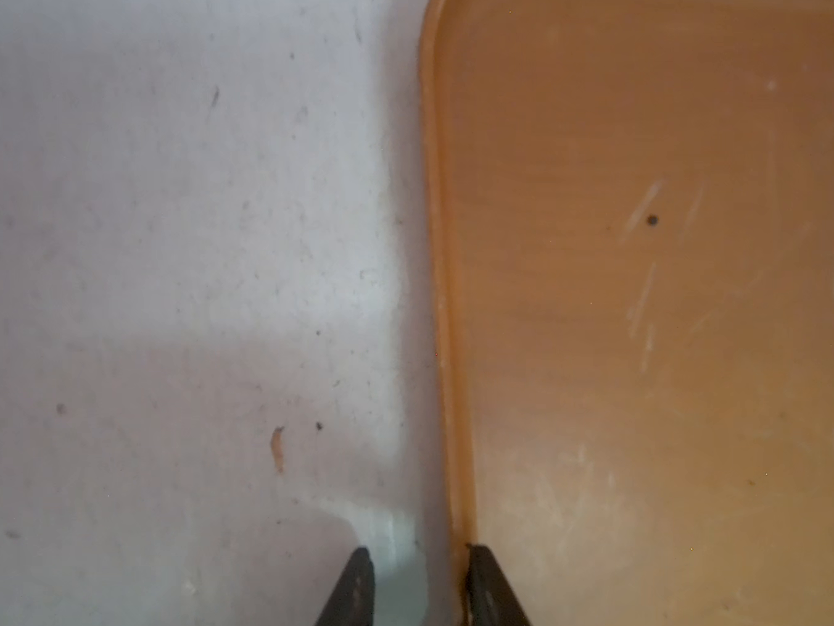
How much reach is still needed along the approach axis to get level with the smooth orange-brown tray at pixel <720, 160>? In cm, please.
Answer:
5.2 cm
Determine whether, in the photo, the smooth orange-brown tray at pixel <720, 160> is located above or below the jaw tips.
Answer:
above
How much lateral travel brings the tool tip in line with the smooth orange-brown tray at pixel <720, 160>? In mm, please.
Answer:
78 mm right
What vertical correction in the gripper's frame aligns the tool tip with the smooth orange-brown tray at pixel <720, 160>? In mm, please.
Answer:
78 mm up
